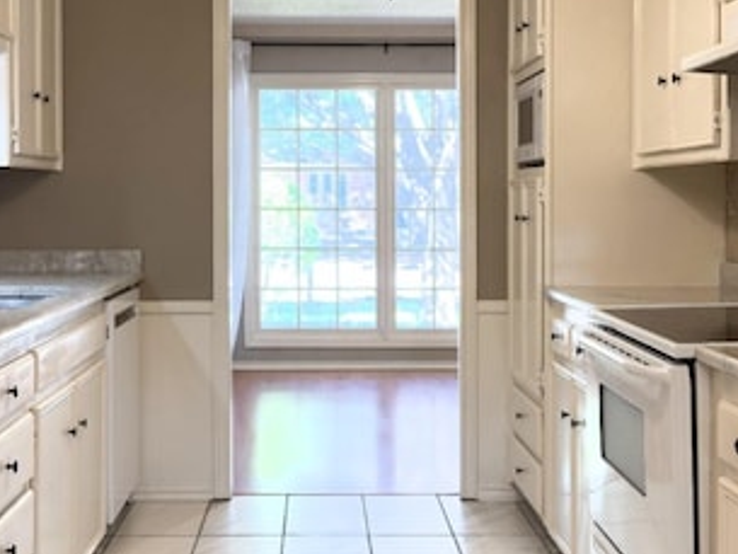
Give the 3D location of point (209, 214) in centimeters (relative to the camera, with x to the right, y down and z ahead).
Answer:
(-66, -26, 462)

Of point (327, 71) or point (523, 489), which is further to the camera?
point (327, 71)

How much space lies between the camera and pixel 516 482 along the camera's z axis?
4.41 metres

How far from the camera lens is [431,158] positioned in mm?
8748

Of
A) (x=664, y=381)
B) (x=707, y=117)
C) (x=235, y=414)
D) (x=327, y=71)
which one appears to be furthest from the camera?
(x=327, y=71)

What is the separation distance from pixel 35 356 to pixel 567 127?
1.96 metres

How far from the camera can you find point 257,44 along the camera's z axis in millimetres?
8588

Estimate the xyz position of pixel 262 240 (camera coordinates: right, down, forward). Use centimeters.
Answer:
(-83, -28, 871)

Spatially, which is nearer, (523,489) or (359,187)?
(523,489)

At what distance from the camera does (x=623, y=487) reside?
2.65 m

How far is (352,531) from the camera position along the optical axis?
4.14m

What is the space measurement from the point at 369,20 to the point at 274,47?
0.82 meters

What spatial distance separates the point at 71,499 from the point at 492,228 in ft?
6.91

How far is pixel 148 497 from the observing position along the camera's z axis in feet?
14.9

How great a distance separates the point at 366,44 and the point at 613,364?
633 centimetres

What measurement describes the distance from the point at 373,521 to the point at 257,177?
481cm

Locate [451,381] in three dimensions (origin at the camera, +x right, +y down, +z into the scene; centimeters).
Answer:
(58, 74, 797)

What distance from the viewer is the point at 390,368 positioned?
27.9 ft

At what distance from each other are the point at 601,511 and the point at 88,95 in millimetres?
2778

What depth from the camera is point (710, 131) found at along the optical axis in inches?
126

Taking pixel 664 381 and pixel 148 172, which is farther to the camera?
pixel 148 172

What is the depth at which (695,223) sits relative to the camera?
389 cm

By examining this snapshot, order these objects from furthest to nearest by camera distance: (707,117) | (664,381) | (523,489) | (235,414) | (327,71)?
(327,71) → (235,414) → (523,489) → (707,117) → (664,381)
